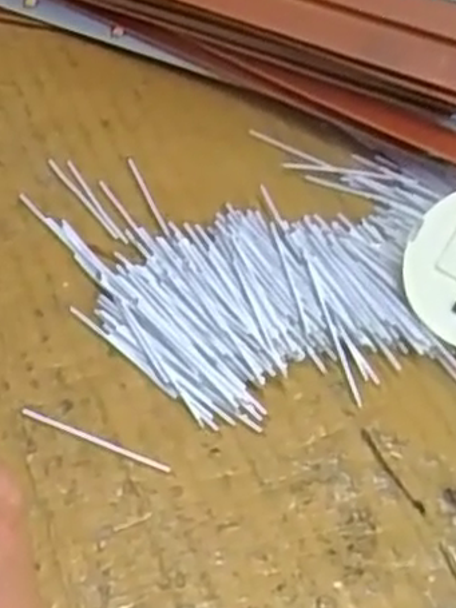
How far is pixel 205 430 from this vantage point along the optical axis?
20.1cm

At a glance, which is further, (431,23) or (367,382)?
(431,23)

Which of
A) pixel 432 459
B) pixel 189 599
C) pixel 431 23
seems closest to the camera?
pixel 189 599

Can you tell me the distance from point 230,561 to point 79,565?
1.20 inches

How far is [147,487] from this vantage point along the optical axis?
19.2cm

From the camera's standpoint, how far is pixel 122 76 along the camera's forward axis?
0.274m

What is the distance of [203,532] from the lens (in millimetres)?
186

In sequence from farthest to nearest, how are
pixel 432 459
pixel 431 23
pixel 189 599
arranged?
pixel 431 23 → pixel 432 459 → pixel 189 599

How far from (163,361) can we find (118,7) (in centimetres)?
12.2

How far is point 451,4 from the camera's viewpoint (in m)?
0.241

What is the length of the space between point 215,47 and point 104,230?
0.069 metres

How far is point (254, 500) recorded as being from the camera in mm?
192

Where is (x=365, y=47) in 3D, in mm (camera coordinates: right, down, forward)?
(35, -66, 241)

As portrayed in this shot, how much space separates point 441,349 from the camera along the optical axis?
21.3 centimetres

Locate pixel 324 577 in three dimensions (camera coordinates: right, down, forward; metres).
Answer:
(0.019, 0.055, 0.181)

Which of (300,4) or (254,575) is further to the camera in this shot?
(300,4)

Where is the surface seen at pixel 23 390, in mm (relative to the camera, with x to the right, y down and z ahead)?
(-47, 20, 205)

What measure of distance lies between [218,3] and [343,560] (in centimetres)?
15.6

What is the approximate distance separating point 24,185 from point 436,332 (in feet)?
0.378

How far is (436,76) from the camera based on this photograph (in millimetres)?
236

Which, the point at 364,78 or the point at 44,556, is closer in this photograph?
the point at 44,556

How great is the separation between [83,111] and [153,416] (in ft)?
0.342

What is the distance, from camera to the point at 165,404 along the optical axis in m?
0.204
